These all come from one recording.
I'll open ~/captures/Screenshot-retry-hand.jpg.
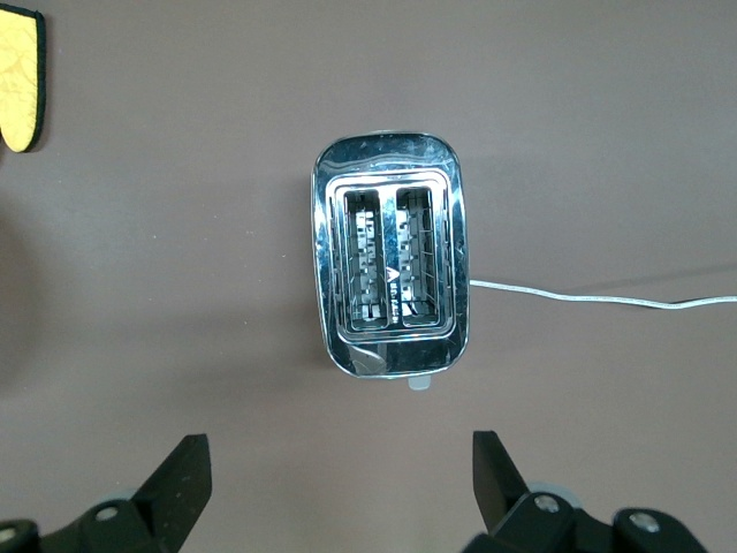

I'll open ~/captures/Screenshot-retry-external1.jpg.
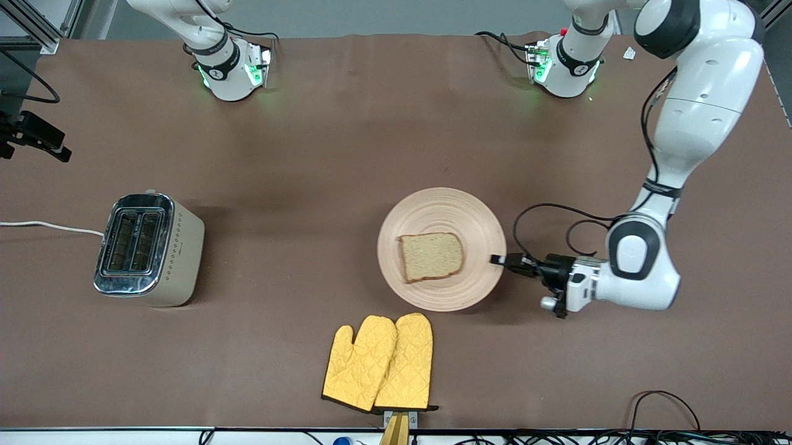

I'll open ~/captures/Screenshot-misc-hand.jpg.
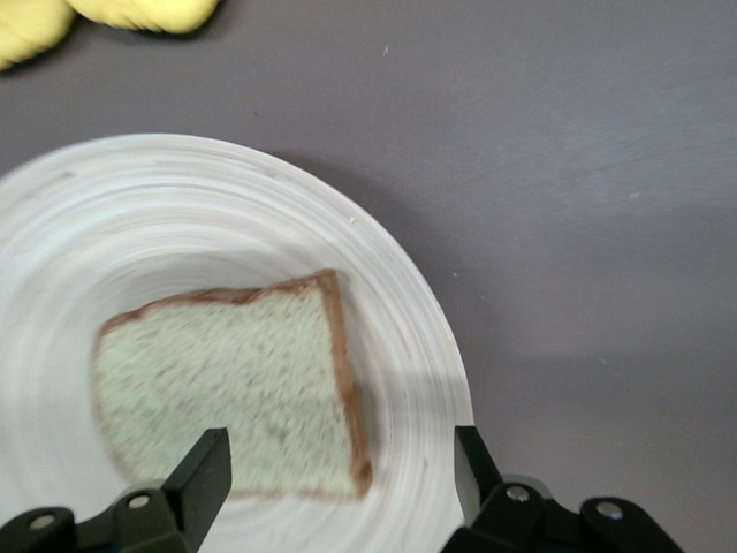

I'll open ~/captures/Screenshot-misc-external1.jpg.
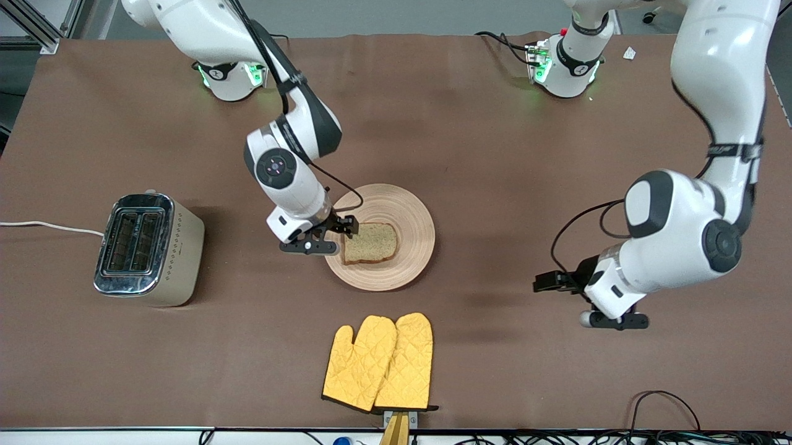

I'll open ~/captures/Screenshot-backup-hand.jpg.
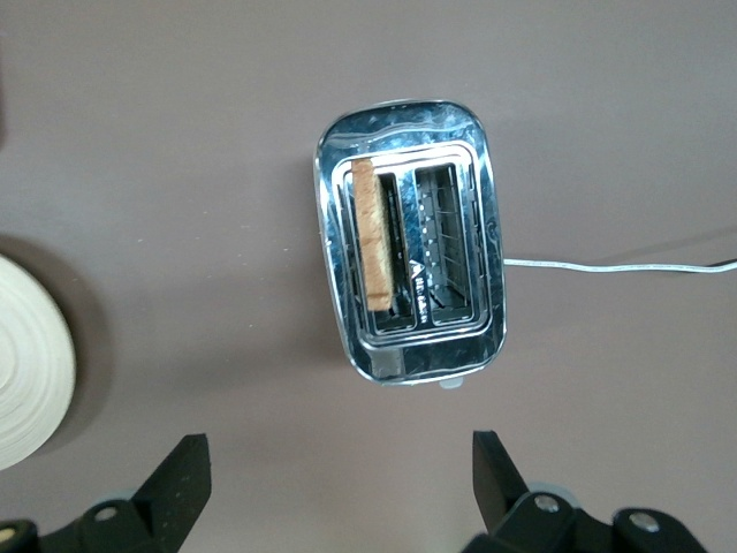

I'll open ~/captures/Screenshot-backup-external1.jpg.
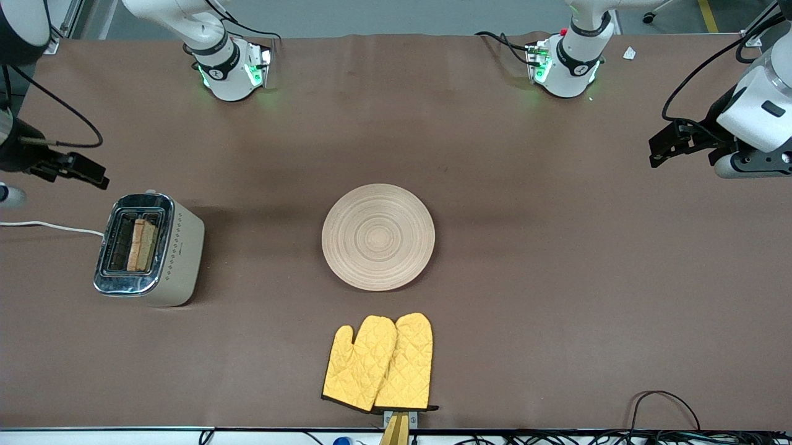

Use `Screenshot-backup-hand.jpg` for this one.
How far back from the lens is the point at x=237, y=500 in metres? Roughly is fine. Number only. 0.61
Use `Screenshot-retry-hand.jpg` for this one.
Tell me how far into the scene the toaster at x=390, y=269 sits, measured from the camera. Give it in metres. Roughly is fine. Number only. 0.44
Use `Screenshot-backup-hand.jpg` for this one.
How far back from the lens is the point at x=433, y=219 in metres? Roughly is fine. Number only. 0.43
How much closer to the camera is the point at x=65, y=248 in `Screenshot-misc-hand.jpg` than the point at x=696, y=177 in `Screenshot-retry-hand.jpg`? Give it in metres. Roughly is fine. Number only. 0.39
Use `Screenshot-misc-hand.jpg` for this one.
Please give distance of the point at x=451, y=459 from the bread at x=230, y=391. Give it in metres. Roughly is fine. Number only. 0.11
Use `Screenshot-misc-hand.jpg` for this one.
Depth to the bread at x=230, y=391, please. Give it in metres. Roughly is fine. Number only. 0.22
